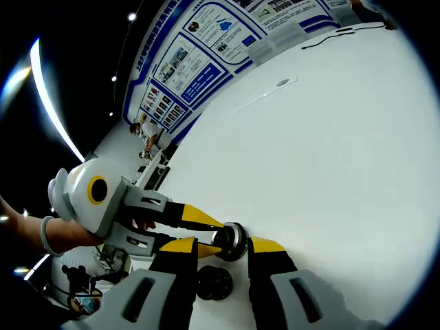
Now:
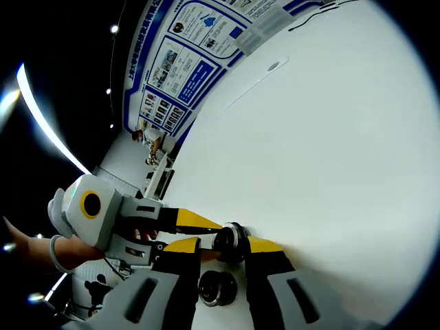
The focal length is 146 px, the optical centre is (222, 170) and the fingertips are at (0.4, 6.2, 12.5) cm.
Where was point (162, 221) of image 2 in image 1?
[167, 214]
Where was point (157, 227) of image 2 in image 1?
[159, 220]
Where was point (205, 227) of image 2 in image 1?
[208, 224]
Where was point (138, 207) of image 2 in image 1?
[143, 198]
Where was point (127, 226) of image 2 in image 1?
[128, 215]
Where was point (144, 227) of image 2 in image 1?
[145, 218]
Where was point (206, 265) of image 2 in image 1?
[203, 261]
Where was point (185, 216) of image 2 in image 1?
[191, 212]
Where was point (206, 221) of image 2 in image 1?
[209, 218]
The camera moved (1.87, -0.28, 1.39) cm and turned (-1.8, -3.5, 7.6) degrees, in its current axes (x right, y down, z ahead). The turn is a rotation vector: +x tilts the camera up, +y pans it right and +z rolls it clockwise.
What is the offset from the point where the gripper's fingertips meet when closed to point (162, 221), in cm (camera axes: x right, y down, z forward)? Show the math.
Same point in image 1: (167, 214)
Lens distortion: too large to triangulate
Depth by eye ≈ 13.9 cm
Right of the camera ≈ -6.4 cm
Down from the camera ≈ 5.4 cm
From the fingertips = (right, down, depth) - fingertips = (-6.4, 5.4, 13.9) - (0.4, 6.2, 12.5) = (-6.8, -0.8, 1.4) cm
Is that point where the fingertips would close? no
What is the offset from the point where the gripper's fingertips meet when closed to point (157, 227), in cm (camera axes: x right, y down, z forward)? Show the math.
Same point in image 1: (159, 220)
Lens distortion: too large to triangulate
Depth by eye ≈ 14.7 cm
Right of the camera ≈ -7.6 cm
Down from the camera ≈ 6.7 cm
From the fingertips = (right, down, depth) - fingertips = (-7.6, 6.7, 14.7) - (0.4, 6.2, 12.5) = (-8.0, 0.5, 2.2) cm
Is that point where the fingertips would close? no
